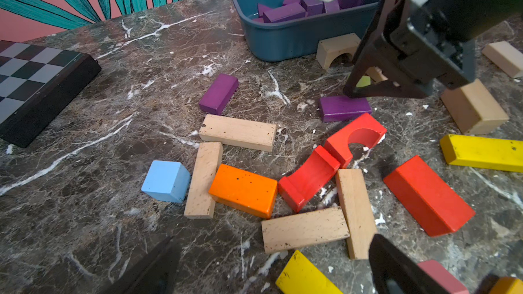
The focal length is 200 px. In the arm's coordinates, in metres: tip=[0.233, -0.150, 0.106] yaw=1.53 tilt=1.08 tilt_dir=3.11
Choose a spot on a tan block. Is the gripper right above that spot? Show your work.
Tan block: at (477, 113)
Where the gripper would land: (275, 261)
Gap right in the image ≈ 0.226 m
Gap up in the image ≈ 0.126 m
Image right, in the arm's axes = (cos(yaw), sin(yaw)) = (cos(1.53), sin(1.53)) = (0.041, 0.999)
Image up, in the arm's axes = (-sin(yaw), cos(yaw)) = (-0.999, 0.041)
Move = gap right × image right + gap up × image up = 0.226 × (0.041, 0.999) + 0.126 × (-0.999, 0.041) = (-0.117, 0.231) m
New position = tip + move = (0.233, -0.150) + (-0.117, 0.231) = (0.116, 0.081) m
Distance to move = √((-0.117)² + 0.231²) = 0.259 m
Lined up (within 0.02 m)? 0.259 ≥ 0.02, so no
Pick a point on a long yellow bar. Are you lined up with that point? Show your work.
Long yellow bar: at (467, 151)
Where the gripper would land: (275, 261)
Gap right in the image ≈ 0.205 m
Gap up in the image ≈ 0.090 m
Image right, in the arm's axes = (cos(yaw), sin(yaw)) = (cos(1.53), sin(1.53)) = (0.041, 0.999)
Image up, in the arm's axes = (-sin(yaw), cos(yaw)) = (-0.999, 0.041)
Move = gap right × image right + gap up × image up = 0.205 × (0.041, 0.999) + 0.090 × (-0.999, 0.041) = (-0.082, 0.208) m
New position = tip + move = (0.233, -0.150) + (-0.082, 0.208) = (0.151, 0.058) m
Distance to move = √((-0.082)² + 0.208²) = 0.224 m
Lined up (within 0.02 m)? 0.224 ≥ 0.02, so no
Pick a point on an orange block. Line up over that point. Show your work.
Orange block: at (242, 189)
Where the gripper would land: (275, 261)
Gap right in the image ≈ -0.029 m
Gap up in the image ≈ 0.051 m
Image right, in the arm's axes = (cos(yaw), sin(yaw)) = (cos(1.53), sin(1.53)) = (0.041, 0.999)
Image up, in the arm's axes = (-sin(yaw), cos(yaw)) = (-0.999, 0.041)
Move = gap right × image right + gap up × image up = -0.029 × (0.041, 0.999) + 0.051 × (-0.999, 0.041) = (-0.052, -0.027) m
New position = tip + move = (0.233, -0.150) + (-0.052, -0.027) = (0.181, -0.177) m
Distance to move = √((-0.052)² + (-0.027)²) = 0.059 m
Lined up before moving (within 0.02 m)? 0.059 ≥ 0.02, so no
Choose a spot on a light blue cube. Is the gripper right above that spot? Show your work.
Light blue cube: at (168, 176)
Where the gripper would land: (275, 261)
Gap right in the image ≈ -0.101 m
Gap up in the image ≈ 0.064 m
Image right, in the arm's axes = (cos(yaw), sin(yaw)) = (cos(1.53), sin(1.53)) = (0.041, 0.999)
Image up, in the arm's axes = (-sin(yaw), cos(yaw)) = (-0.999, 0.041)
Move = gap right × image right + gap up × image up = -0.101 × (0.041, 0.999) + 0.064 × (-0.999, 0.041) = (-0.068, -0.098) m
New position = tip + move = (0.233, -0.150) + (-0.068, -0.098) = (0.165, -0.248) m
Distance to move = √((-0.068)² + (-0.098)²) = 0.119 m
Lined up (within 0.02 m)? 0.119 ≥ 0.02, so no
